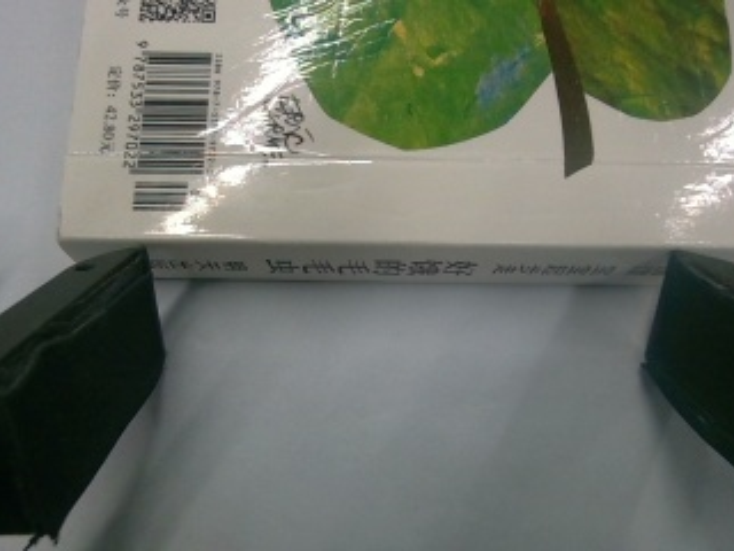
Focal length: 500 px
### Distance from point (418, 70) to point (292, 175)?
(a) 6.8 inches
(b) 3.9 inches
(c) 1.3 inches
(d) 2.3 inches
(c)

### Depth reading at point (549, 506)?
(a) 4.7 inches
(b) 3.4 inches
(b)

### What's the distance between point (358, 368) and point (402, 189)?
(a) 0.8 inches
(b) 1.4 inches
(b)

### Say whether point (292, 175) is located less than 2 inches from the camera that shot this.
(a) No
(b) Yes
(a)

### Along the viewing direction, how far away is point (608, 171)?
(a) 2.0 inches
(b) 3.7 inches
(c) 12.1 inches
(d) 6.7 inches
(b)

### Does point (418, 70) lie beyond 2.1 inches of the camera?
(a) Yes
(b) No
(a)

